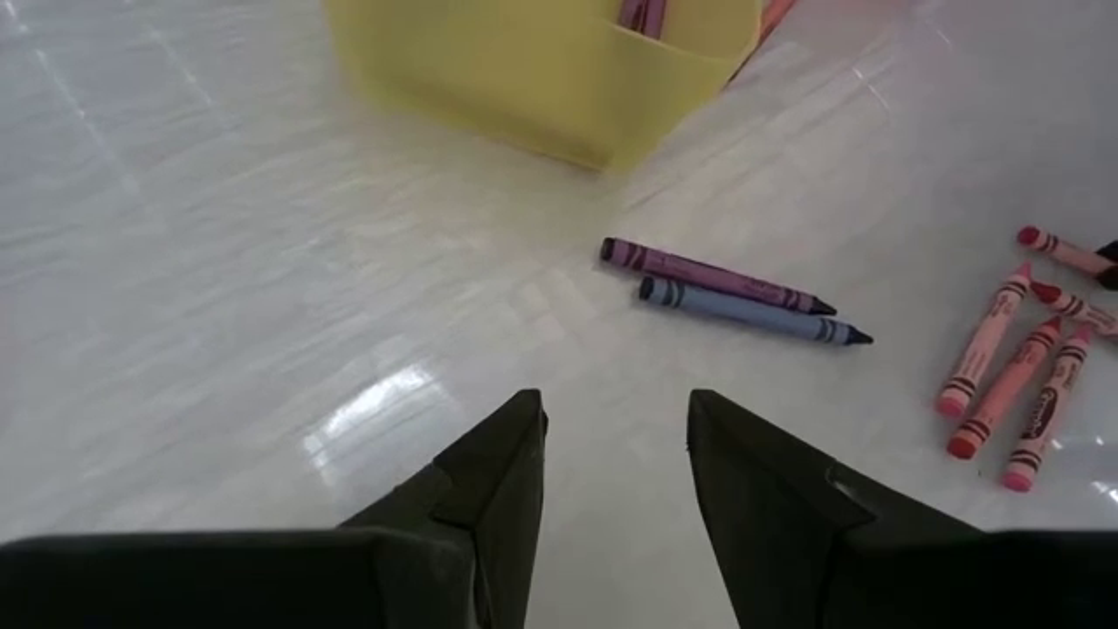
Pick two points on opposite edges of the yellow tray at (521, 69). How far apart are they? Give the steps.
Actual size ~ 12.2 cm
Edge pixels: (358, 84), (724, 84)
Size in pixels = 724 - 358 = 366 px
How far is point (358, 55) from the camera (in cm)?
18.0
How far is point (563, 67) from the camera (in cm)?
16.7
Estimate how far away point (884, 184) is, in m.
0.248
